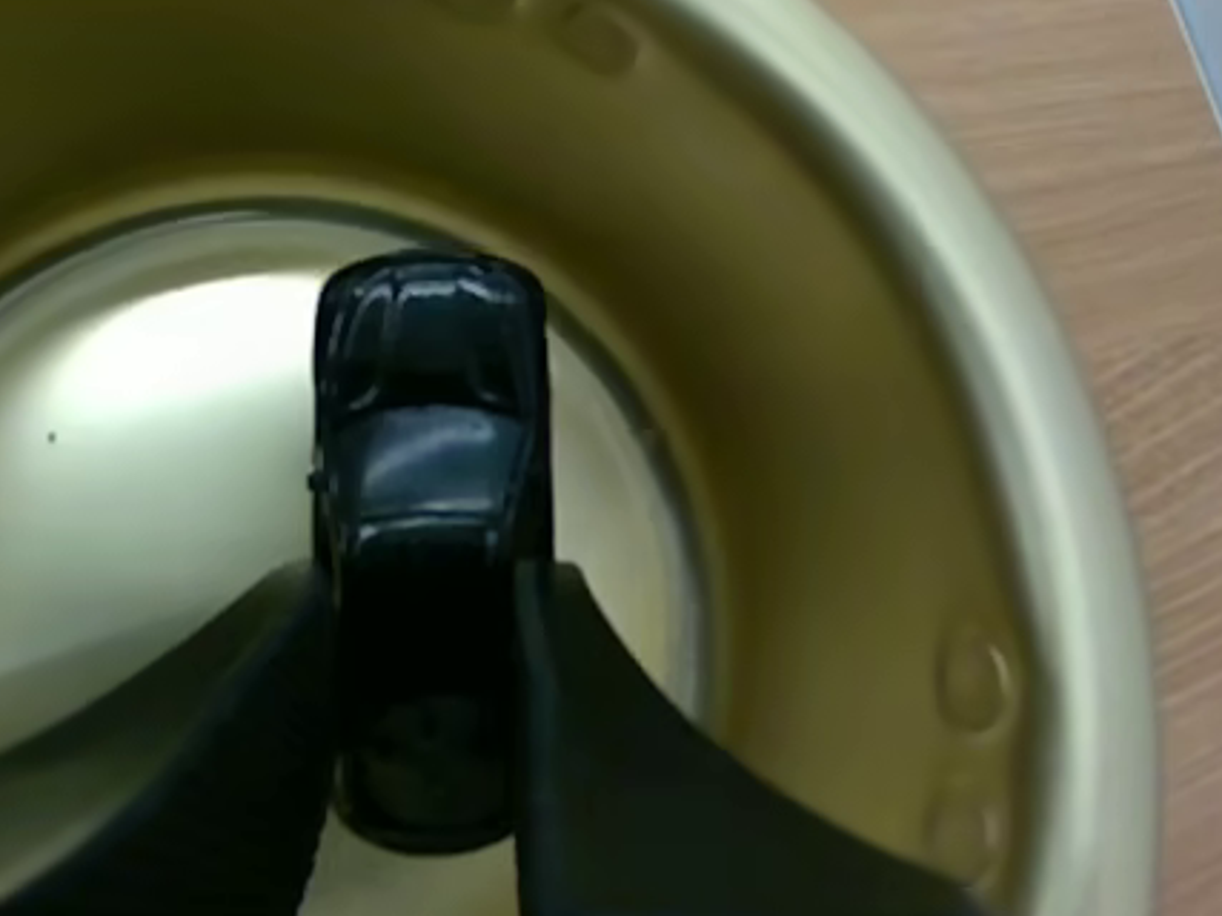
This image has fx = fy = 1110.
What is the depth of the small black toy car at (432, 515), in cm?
11.8
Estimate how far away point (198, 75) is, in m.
0.139
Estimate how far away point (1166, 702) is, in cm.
18.7
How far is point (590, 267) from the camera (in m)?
0.163
